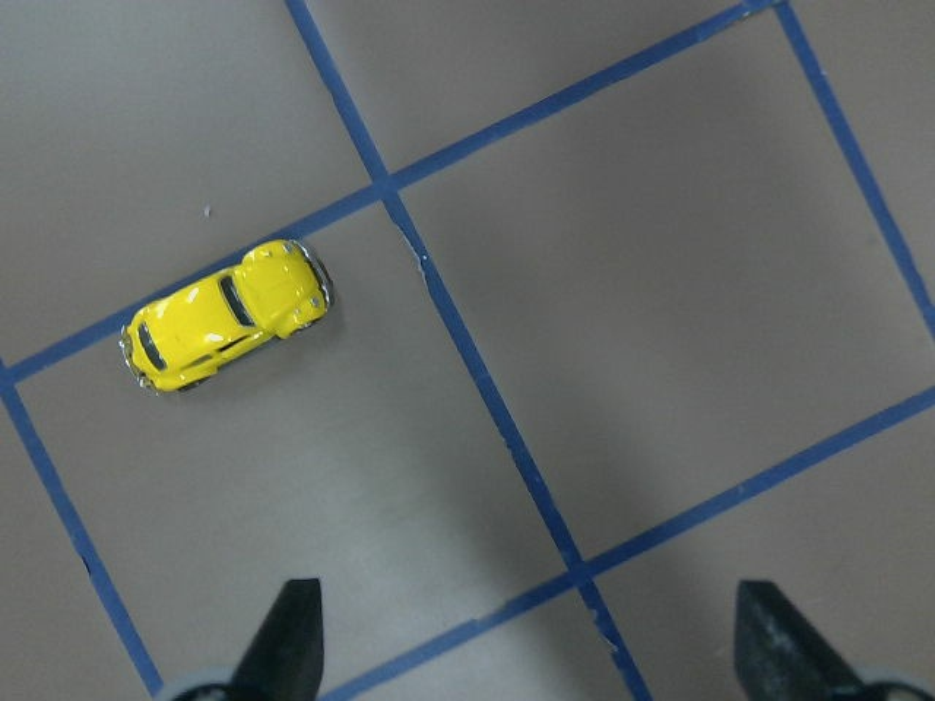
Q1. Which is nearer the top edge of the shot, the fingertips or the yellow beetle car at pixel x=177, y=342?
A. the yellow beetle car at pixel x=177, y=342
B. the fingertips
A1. A.

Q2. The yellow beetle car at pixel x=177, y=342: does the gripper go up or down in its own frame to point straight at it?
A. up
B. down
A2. A.

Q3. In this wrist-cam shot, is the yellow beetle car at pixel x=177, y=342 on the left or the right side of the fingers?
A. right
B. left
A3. B.

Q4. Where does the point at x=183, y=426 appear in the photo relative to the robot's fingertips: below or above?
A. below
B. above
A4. B.

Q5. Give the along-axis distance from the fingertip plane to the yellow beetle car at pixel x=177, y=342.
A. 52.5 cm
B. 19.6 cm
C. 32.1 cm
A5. B.

